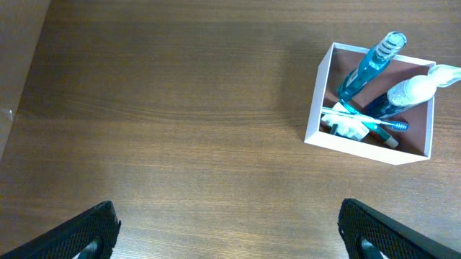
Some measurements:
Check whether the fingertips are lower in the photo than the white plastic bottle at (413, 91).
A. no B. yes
B
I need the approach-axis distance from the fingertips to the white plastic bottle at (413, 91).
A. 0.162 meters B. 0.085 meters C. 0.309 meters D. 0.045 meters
C
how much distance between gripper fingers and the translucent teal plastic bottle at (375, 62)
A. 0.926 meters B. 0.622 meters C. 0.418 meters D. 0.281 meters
C
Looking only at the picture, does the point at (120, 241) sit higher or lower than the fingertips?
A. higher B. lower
B
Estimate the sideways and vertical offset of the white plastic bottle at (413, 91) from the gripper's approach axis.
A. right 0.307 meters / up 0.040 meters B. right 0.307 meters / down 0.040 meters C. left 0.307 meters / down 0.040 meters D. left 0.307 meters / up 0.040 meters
B
